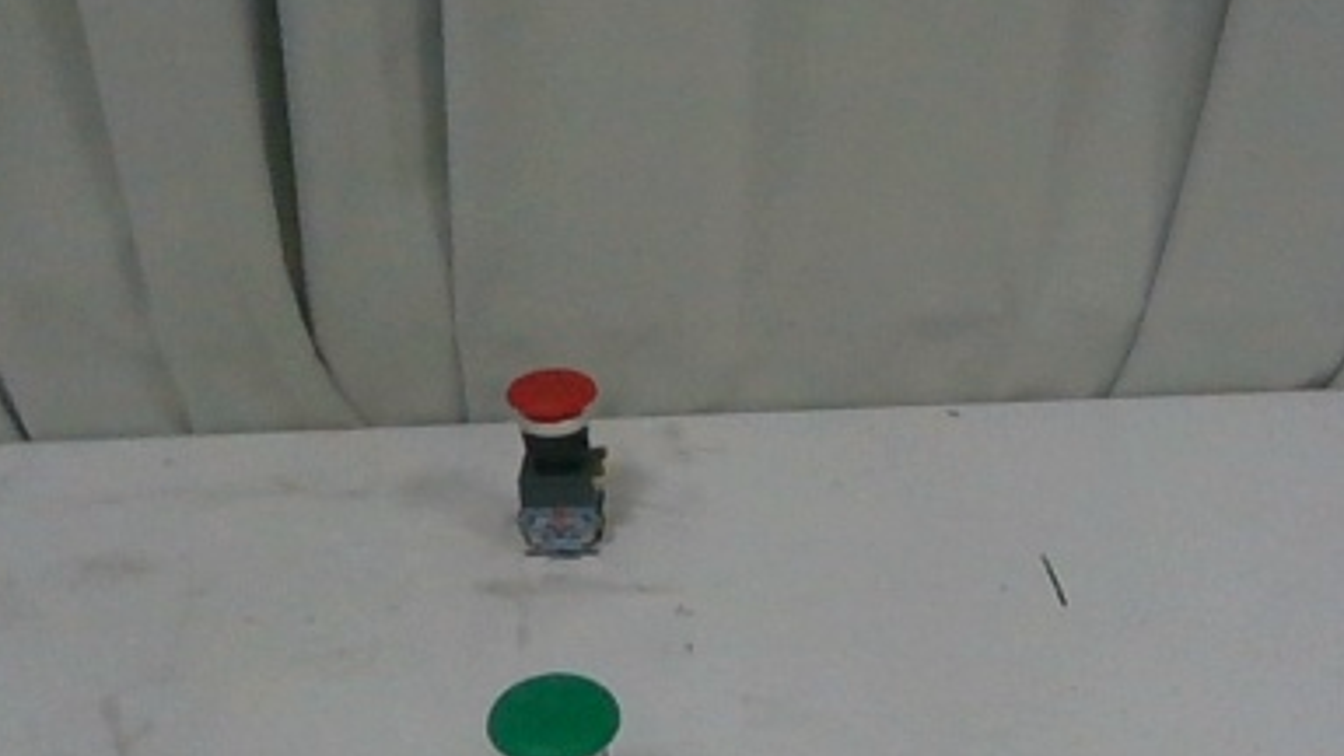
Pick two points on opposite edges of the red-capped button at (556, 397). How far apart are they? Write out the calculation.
Actual size ≈ 3.6 cm
Endpoints: (509, 397), (596, 397)
Size in the image = 596 − 509 = 87 px
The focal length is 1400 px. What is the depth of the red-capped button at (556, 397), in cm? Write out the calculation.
Distance = focal length × actual size ÷ size in the image = 1400 × 3.6 ÷ 87 = 57.9 cm
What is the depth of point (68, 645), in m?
0.56
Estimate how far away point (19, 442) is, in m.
0.71
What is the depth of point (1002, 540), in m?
0.61
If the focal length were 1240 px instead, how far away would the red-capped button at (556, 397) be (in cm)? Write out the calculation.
Distance = focal length × actual size ÷ size in the image = 1240 × 3.6 ÷ 87 = 51.3 cm
